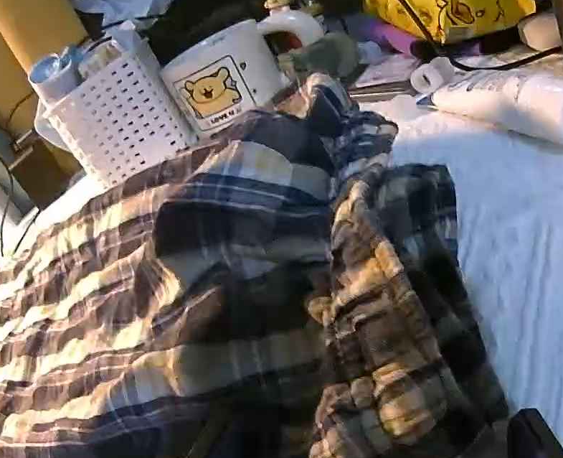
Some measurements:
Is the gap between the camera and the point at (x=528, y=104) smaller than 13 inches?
yes
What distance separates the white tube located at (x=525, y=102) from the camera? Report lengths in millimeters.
roughly 178 millimeters
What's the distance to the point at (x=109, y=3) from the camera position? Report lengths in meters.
roughly 0.397 meters
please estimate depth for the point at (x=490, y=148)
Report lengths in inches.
roughly 7.8 inches
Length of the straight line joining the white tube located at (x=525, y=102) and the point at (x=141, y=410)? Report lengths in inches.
roughly 8.0 inches
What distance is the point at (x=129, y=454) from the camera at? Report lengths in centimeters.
roughly 12.6 centimeters
